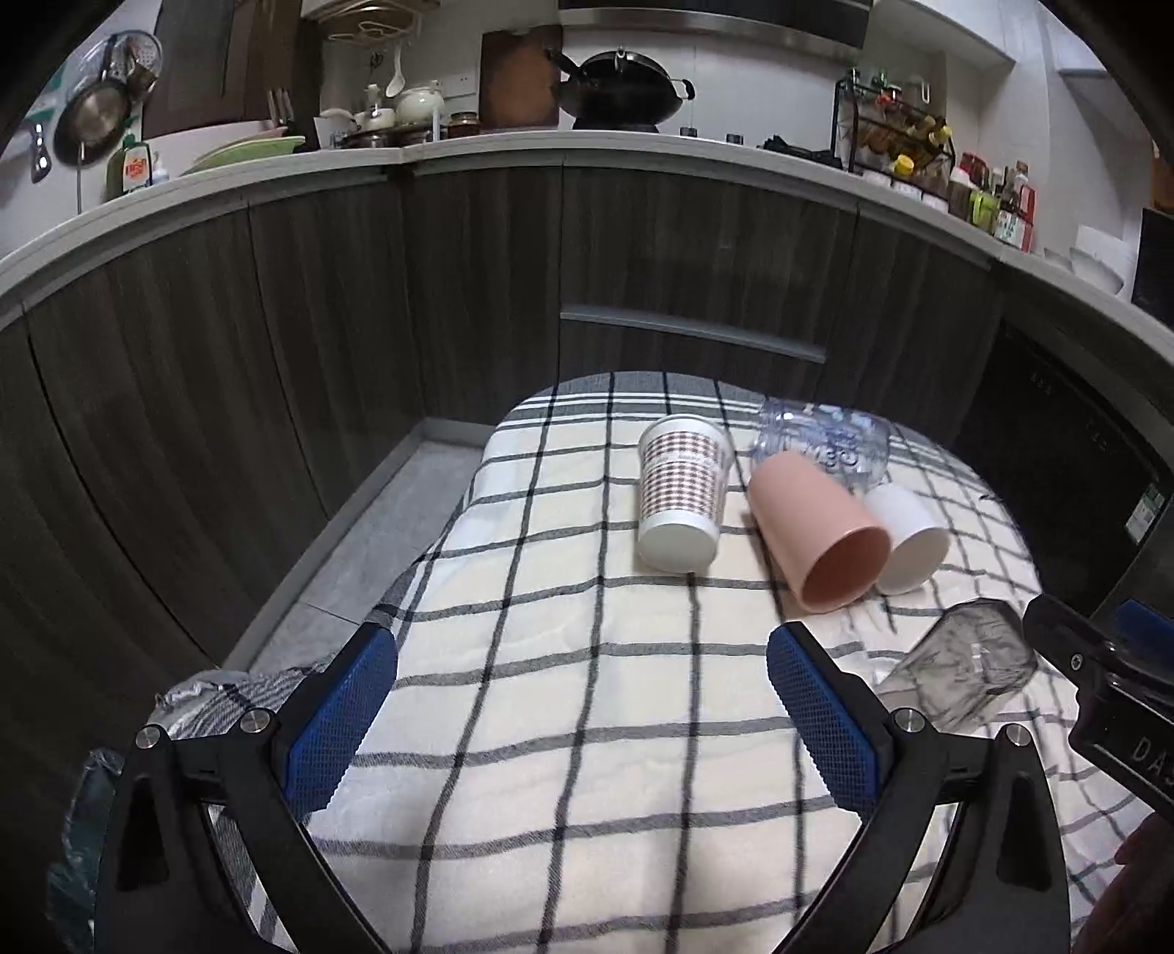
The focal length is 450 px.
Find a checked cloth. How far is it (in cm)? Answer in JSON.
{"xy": [580, 766], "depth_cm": 19.0}
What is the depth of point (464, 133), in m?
0.99
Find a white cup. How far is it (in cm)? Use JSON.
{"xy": [919, 538], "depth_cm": 24.2}
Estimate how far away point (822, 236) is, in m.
0.68
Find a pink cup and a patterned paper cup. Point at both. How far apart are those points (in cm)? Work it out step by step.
Pink cup: pixel (853, 555), depth ≈ 26.5 cm
Patterned paper cup: pixel (687, 455), depth ≈ 29.0 cm
Gap across the image ≈ 13.3 cm
Depth gap = 29.0 - 26.5 = 2.5 cm
Total distance = √(gap across the image² + depth gap²) = √(13.3² + 2.5²) = 13.5 cm
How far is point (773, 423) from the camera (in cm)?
35.3
